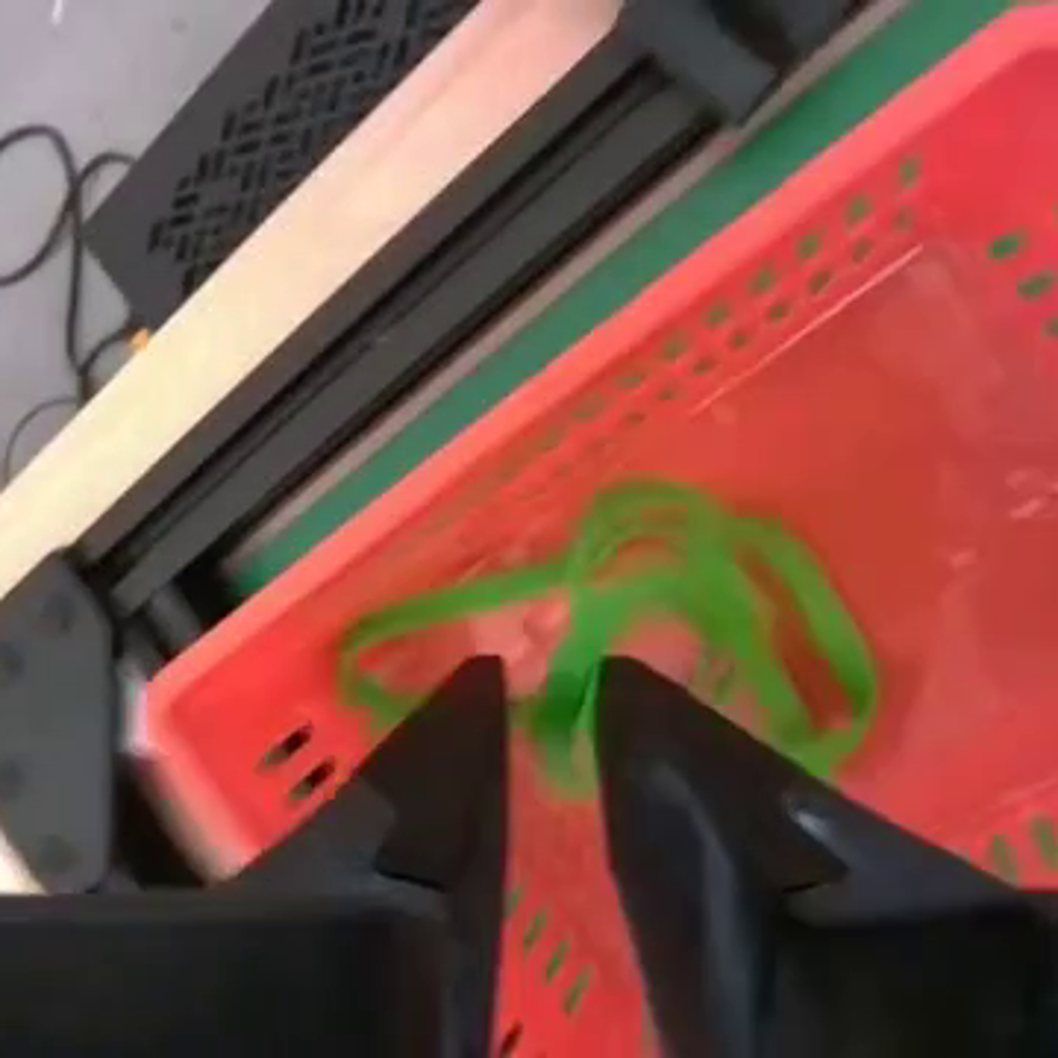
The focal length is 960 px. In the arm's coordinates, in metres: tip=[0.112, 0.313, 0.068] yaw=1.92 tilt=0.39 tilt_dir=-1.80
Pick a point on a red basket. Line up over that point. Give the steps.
Red basket: pixel (1012, 365)
Where the gripper would land: (633, 604)
Gap right in the picture: about 0.056 m
Gap up in the picture: about 0.040 m
Picture right, in the arm's axes = (cos(yaw), sin(yaw)) = (cos(1.92), sin(1.92)) = (-0.342, 0.940)
Picture up, in the arm's axes = (-sin(yaw), cos(yaw)) = (-0.940, -0.342)
Move = gap right * picture right + gap up * picture up = 0.056 * (-0.342, 0.940) + 0.040 * (-0.940, -0.342) = (-0.057, 0.039) m
New position = tip + move = (0.112, 0.313) + (-0.057, 0.039) = (0.055, 0.352) m
Distance to move = sqrt((-0.057)^2 + 0.039^2) = 0.069 m
Lined up before moving (within 0.02 m)? 0.069 >= 0.02, so no
